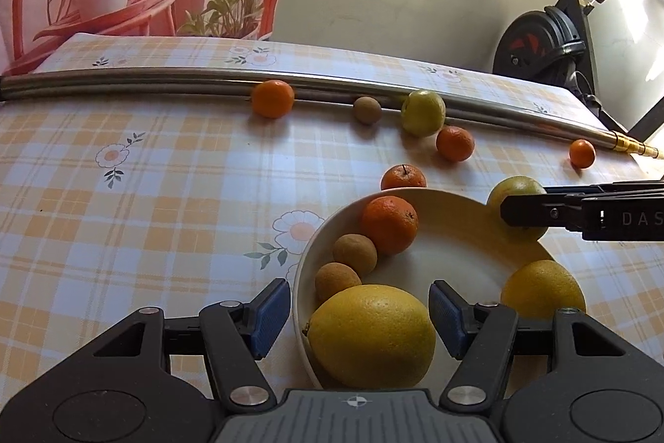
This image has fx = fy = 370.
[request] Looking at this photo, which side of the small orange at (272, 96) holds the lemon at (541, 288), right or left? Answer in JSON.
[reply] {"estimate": "right"}
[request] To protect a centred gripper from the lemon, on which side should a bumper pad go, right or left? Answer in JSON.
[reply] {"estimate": "right"}
